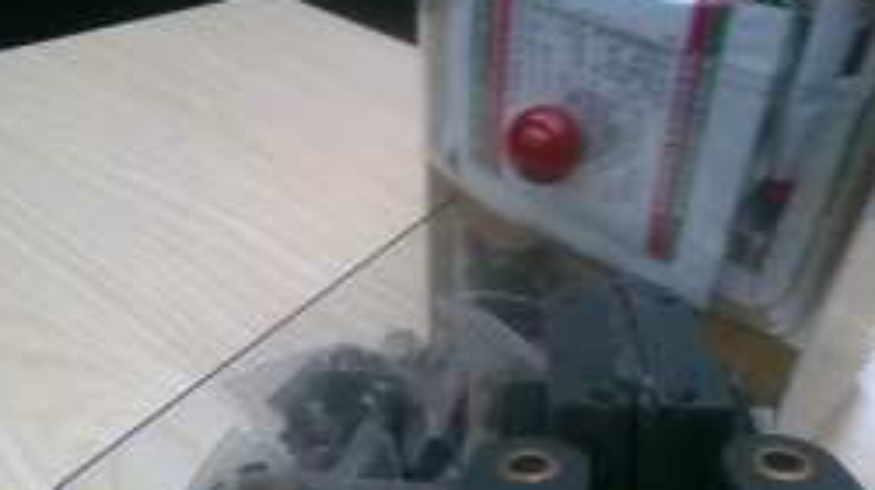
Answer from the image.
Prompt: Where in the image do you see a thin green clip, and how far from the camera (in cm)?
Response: Not visible

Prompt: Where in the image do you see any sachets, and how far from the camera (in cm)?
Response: (323, 453), 20.4 cm

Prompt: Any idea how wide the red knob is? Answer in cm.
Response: ~1.7 cm

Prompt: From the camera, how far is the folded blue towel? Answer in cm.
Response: Folded blue towel not found

